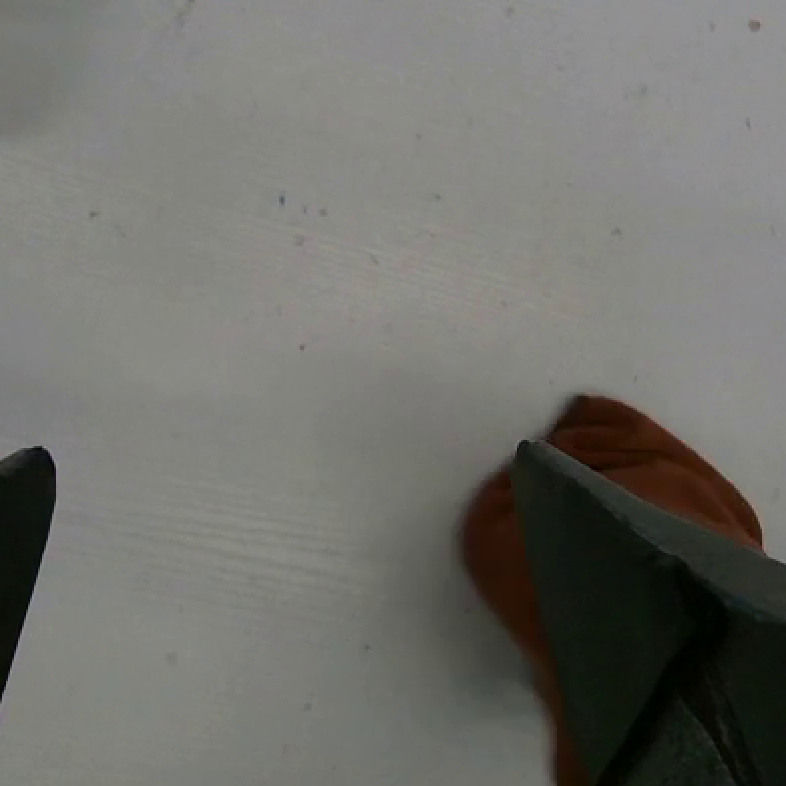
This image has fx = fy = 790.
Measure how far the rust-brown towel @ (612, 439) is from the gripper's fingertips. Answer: approximately 9.9 inches
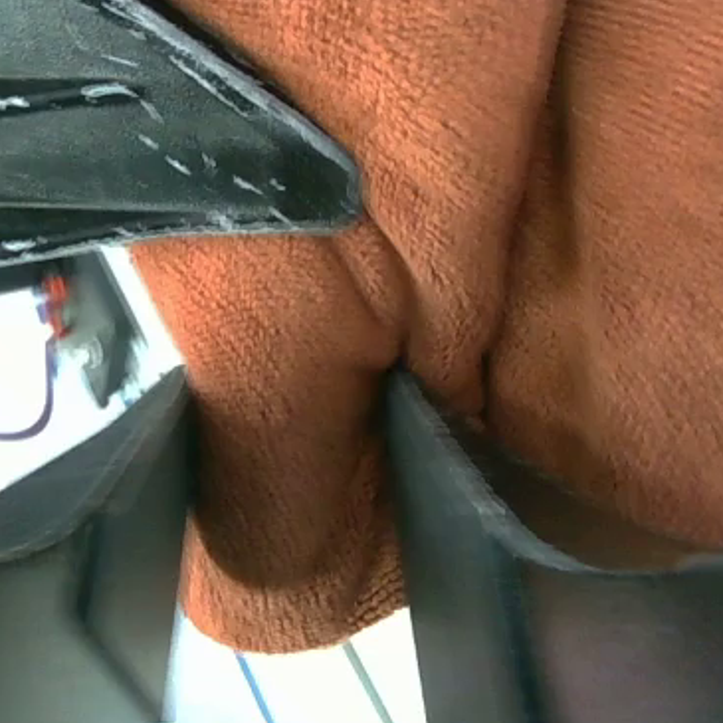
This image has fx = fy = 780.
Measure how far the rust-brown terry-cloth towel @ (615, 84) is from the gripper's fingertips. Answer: approximately 3.0 inches
